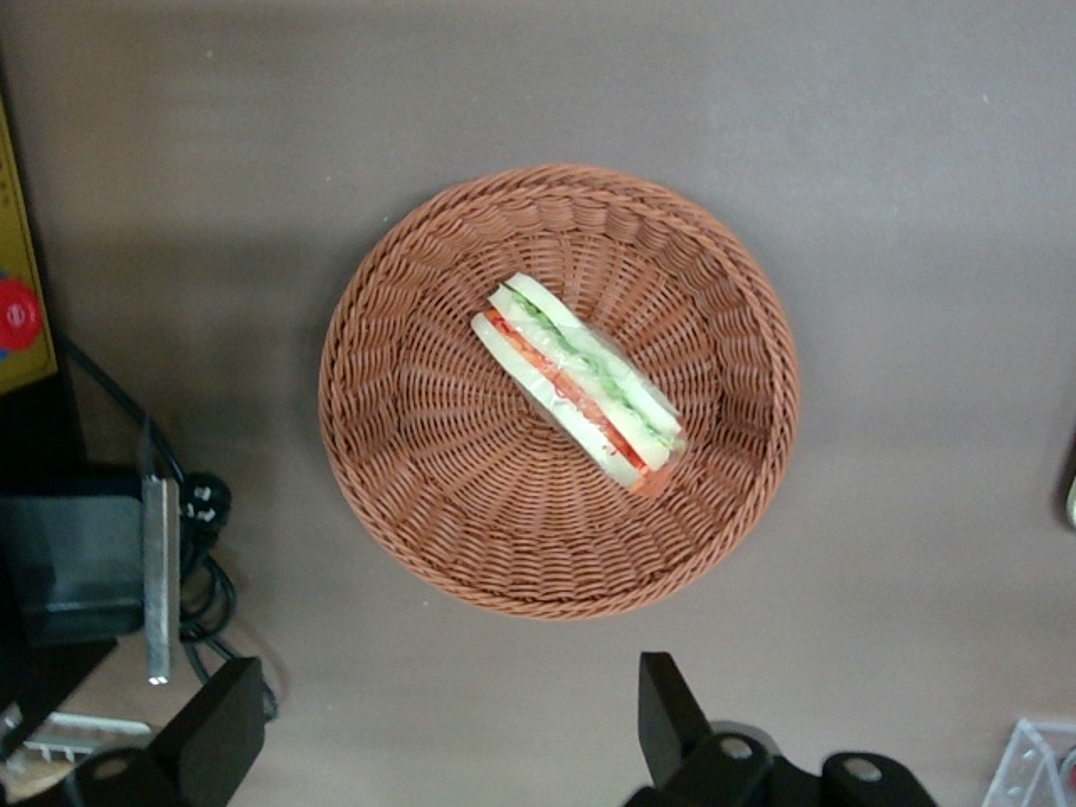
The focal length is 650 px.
<question>Please check if the basket's width goes beyond 130 millimetres. Answer yes or no.</question>
<answer>Yes.</answer>
<question>how far between the sandwich at (580, 384) and the basket at (429, 498)
Tell me briefly.</question>
<answer>About 166 millimetres apart.</answer>
<question>what depth is the sandwich at
Tell me briefly.</question>
<answer>347 millimetres from the camera.</answer>
